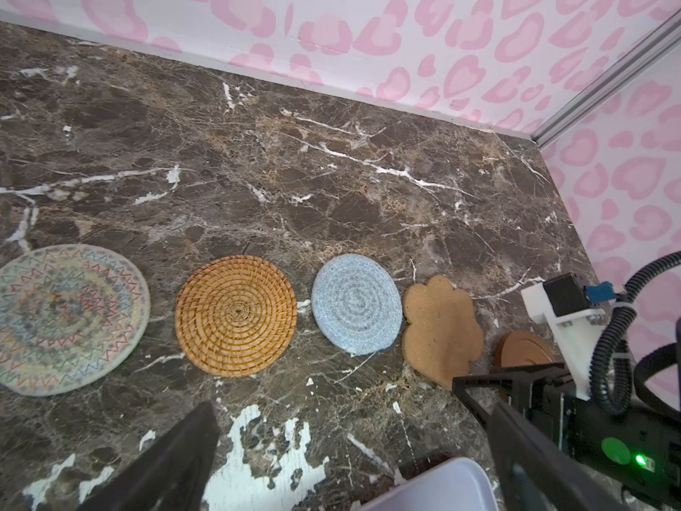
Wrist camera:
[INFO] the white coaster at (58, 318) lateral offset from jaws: 21.7 centimetres to the left
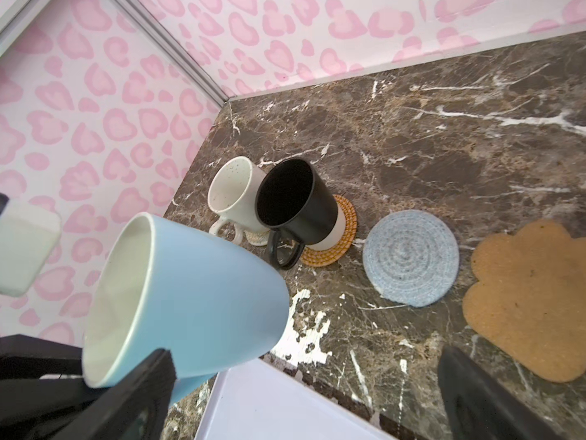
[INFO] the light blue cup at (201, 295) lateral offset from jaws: 5.1 centimetres to the left
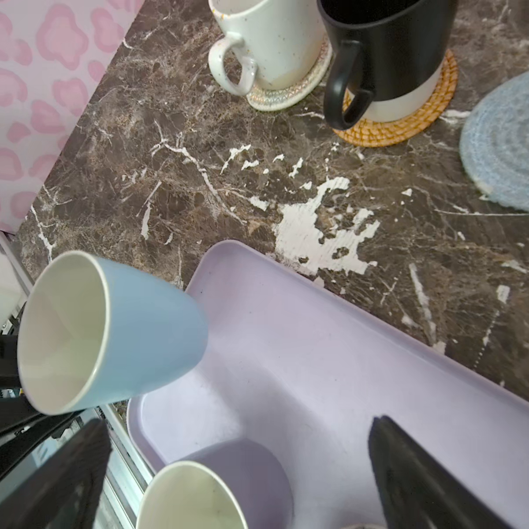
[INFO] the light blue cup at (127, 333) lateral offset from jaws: 5.6 centimetres to the left
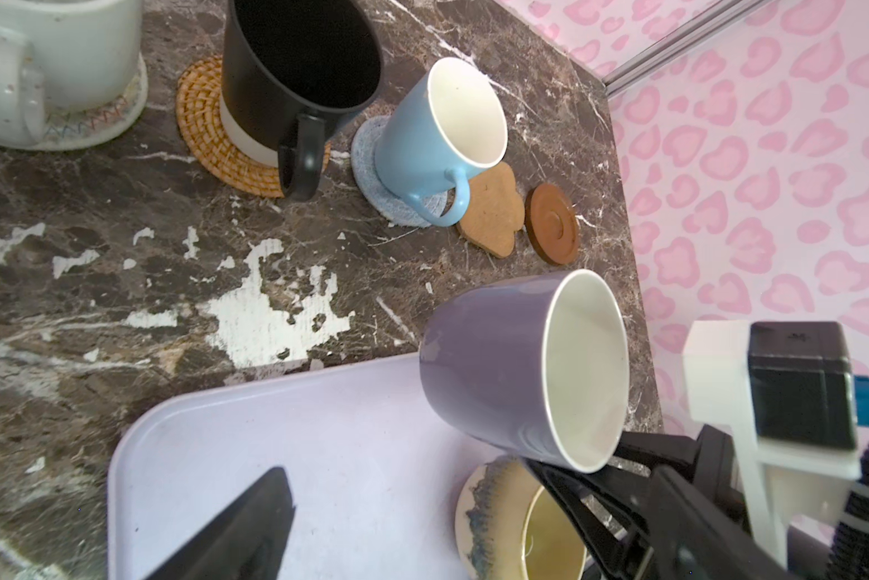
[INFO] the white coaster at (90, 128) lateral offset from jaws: 22.0 centimetres to the left
